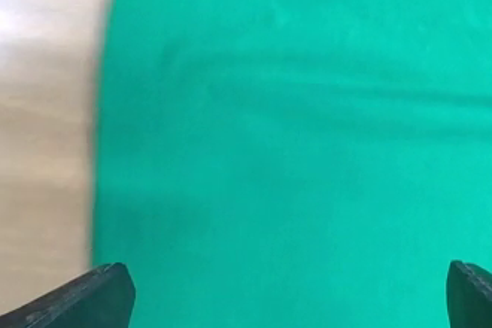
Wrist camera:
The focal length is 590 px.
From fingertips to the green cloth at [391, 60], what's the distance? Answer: about 14.1 centimeters
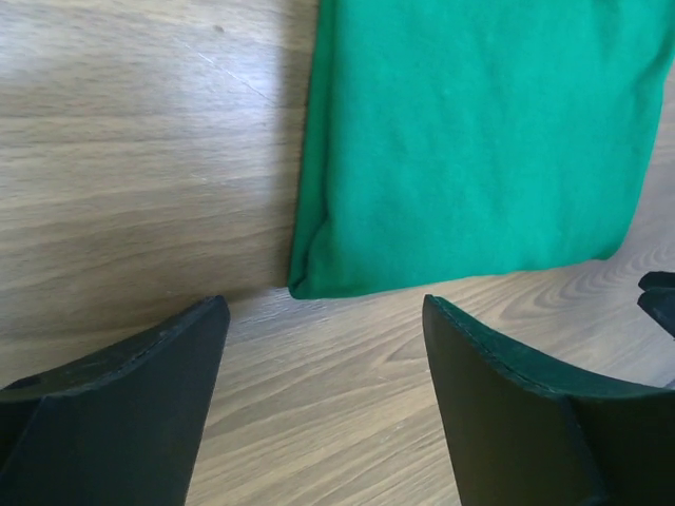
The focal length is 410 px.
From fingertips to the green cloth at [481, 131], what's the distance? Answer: about 10.5 centimeters
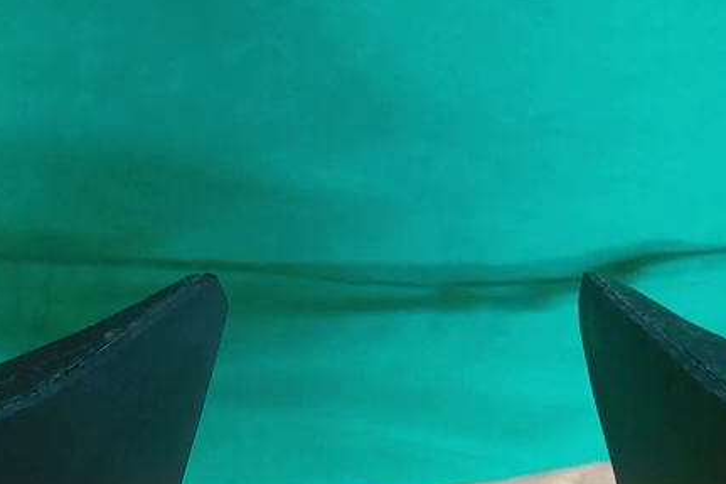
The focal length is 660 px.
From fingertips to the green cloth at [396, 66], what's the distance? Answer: about 6.5 centimeters
